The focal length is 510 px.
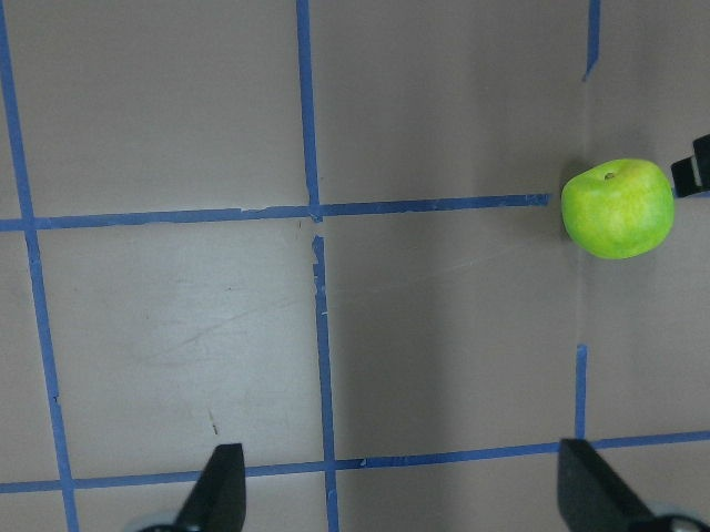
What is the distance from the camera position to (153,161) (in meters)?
0.426

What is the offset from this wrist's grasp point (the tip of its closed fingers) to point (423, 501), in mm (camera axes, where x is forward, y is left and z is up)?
(335, -49, -170)

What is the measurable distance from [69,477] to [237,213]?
29.0 centimetres

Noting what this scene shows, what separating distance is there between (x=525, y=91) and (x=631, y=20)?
107mm

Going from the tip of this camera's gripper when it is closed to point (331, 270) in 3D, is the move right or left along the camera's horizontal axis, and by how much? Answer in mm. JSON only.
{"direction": "left", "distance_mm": 37}

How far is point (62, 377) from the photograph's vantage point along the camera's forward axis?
1.481 feet

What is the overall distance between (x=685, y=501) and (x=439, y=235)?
375mm

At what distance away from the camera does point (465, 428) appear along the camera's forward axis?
1.589ft

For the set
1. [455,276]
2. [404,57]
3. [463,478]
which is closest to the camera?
[404,57]

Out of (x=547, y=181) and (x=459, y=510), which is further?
(x=459, y=510)

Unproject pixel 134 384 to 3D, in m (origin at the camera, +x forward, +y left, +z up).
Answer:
(0.457, 0.201, -0.106)

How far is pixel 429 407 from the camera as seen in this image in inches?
18.86

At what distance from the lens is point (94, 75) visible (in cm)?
41.2

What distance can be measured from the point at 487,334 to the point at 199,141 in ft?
0.996

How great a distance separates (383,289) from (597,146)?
8.87 inches

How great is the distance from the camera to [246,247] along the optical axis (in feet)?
1.454

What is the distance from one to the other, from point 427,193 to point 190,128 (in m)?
0.206

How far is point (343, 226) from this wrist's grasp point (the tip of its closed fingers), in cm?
30.1

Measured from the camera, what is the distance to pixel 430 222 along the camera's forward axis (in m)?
0.449

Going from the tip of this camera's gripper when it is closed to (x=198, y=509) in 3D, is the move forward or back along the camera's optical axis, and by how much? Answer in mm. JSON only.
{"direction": "back", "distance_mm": 48}

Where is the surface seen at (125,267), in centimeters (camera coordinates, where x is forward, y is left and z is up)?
(43.9, 20.0, -0.2)

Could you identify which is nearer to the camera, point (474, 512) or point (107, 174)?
point (107, 174)

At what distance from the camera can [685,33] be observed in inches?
17.16

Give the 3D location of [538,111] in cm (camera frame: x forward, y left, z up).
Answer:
(43.9, -15.3, 13.2)

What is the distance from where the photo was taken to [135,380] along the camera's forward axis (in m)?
0.456

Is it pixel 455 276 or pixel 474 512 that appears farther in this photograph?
pixel 474 512

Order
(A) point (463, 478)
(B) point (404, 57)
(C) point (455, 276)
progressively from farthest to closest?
(A) point (463, 478), (C) point (455, 276), (B) point (404, 57)
